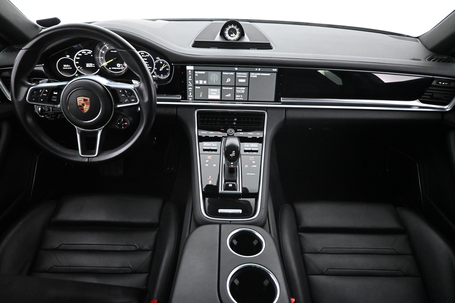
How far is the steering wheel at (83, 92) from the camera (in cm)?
83.8
